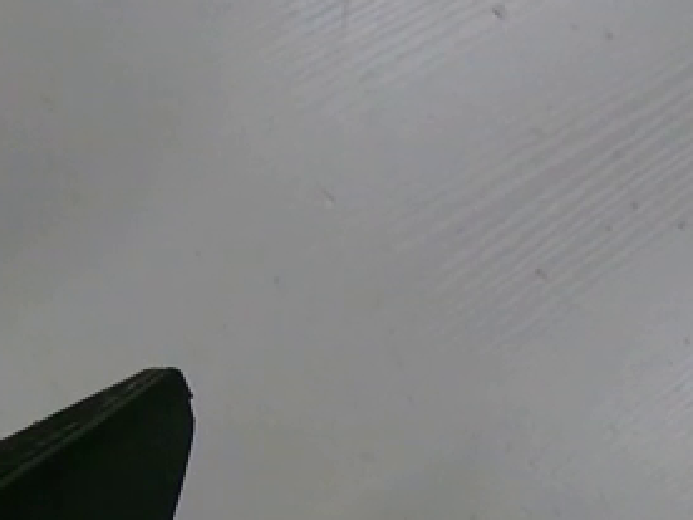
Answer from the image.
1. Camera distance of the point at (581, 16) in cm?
about 34.7 centimetres
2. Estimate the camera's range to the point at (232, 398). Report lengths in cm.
about 34.5 centimetres
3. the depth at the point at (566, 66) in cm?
about 34.8 centimetres
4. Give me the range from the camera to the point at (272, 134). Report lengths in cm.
about 34.3 centimetres
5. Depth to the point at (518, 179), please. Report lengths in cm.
about 34.8 centimetres
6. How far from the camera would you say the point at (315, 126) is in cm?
about 34.3 centimetres
